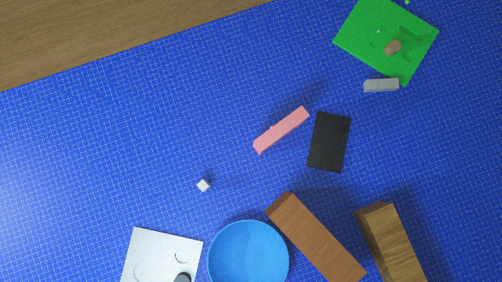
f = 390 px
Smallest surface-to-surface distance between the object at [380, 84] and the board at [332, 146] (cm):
6.9 cm
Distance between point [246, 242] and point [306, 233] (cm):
17.4 cm
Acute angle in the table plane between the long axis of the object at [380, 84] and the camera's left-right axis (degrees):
3°
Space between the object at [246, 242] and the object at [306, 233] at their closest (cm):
0.9 cm
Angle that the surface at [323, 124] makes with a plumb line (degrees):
90°
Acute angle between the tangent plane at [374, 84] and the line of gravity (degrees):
90°
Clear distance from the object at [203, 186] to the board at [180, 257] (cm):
10.3 cm
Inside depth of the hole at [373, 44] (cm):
0.4 cm
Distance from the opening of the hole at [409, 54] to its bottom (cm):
0.5 cm
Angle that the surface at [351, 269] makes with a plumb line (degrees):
90°
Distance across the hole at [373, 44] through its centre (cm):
1.6 cm
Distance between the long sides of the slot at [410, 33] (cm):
1.5 cm
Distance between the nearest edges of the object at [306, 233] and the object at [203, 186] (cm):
12.7 cm
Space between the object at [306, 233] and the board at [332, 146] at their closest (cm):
7.3 cm
